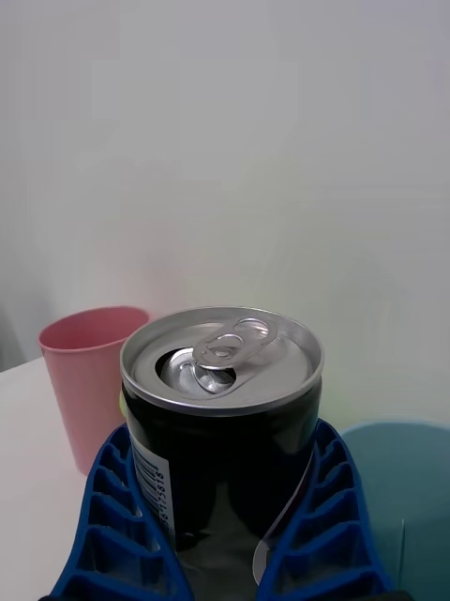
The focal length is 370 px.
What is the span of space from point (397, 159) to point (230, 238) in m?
0.205

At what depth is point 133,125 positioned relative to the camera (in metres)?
0.508

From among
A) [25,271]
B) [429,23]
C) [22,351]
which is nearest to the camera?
[429,23]

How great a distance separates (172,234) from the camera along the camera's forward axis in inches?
20.52

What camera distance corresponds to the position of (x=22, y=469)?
587mm

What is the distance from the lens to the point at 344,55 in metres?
0.296

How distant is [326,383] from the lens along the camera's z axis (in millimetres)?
415

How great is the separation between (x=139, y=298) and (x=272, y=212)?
0.328 metres

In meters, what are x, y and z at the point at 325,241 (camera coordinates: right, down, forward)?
(0.102, -0.060, 0.359)

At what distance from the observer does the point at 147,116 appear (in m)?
0.483

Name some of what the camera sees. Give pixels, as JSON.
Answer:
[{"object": "can", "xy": [220, 432]}]

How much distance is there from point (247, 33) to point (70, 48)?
36.0 cm

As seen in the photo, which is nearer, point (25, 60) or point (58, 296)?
point (25, 60)

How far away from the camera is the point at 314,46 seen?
31.1cm

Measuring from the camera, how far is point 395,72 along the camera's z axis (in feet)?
0.905

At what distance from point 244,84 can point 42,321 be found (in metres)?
0.892

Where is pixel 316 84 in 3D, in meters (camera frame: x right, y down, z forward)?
(0.083, -0.192, 0.319)
